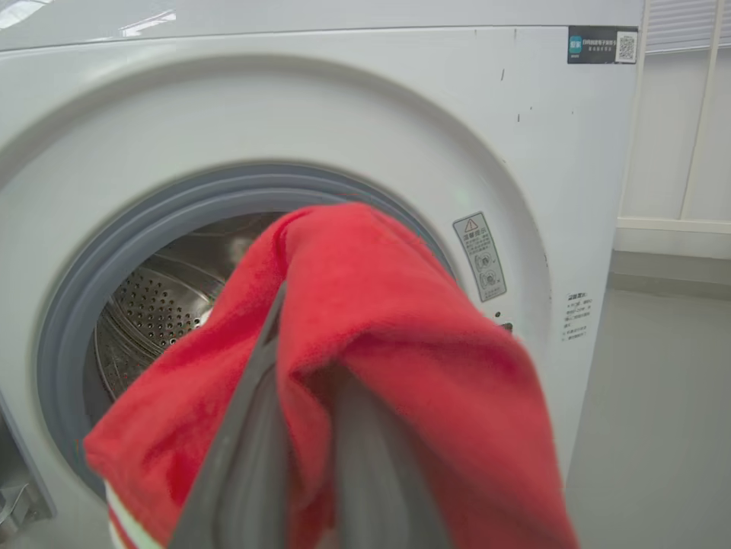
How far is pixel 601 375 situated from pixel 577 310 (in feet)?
2.831

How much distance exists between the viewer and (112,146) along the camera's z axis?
0.680 ft

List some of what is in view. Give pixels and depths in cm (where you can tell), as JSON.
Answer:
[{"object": "red garment", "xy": [384, 335]}, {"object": "open porthole", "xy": [154, 306], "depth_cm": 61.3}]

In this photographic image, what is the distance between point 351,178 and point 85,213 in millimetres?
175

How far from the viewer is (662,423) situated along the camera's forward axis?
0.906 meters

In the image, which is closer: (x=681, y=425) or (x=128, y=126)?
(x=128, y=126)

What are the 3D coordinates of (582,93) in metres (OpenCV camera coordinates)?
(0.157, -0.132, 0.286)

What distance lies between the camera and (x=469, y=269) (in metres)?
0.329

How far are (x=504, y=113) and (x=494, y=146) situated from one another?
2.2 centimetres

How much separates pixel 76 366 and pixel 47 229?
0.325 feet

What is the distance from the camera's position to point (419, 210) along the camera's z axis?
0.293 m

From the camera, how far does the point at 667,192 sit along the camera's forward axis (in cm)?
167.7

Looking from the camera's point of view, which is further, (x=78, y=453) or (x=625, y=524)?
(x=625, y=524)

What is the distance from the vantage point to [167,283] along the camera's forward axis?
0.610 m

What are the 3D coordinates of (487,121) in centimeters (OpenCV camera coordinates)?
(8.3, -10.5, 26.7)

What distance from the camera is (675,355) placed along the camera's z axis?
1133mm

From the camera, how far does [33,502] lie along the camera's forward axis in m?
0.261

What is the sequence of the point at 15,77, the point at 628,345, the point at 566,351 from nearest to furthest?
the point at 15,77, the point at 566,351, the point at 628,345
